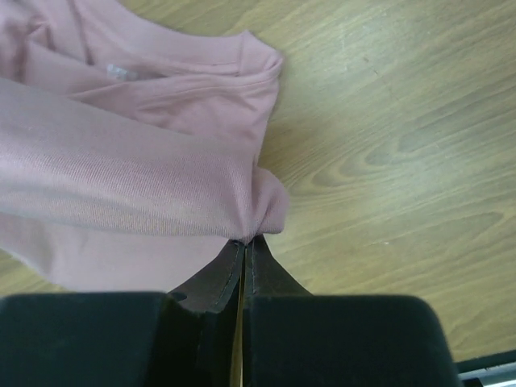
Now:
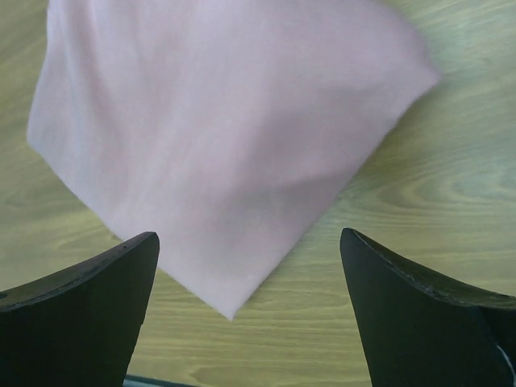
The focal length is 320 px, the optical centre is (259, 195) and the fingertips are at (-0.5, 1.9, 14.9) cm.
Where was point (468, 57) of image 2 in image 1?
[351, 59]
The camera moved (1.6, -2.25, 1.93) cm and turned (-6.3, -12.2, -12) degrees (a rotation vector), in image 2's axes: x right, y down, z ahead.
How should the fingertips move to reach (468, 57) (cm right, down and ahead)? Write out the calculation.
In image 1: (351, 59)
Lens distortion: small
Corrected for the turn = (351, 59) rotated by (6.3, 12.2, 12) degrees = (474, 32)
Parallax in y = 32 - 57 = -25 px
Pixels from centre = 32 - 195 = -163 px
Depth = (focal length * move down - pixels from centre * move ahead) / parallax = (320 * (-2.25) - (-163) * 1.93) / (-25) = (-720 - (-314.59)) / (-25) = -405.41 / (-25) = 16.2 cm
Right of the camera ~ 10.8 cm
Down from the camera ~ -7.1 cm
Offset = (right, down, depth) - fingertips = (10.8, -7.1, 16.2) - (-0.5, 1.9, 14.9) = (11.3, -9.0, 1.3) cm
Between the fingers? no
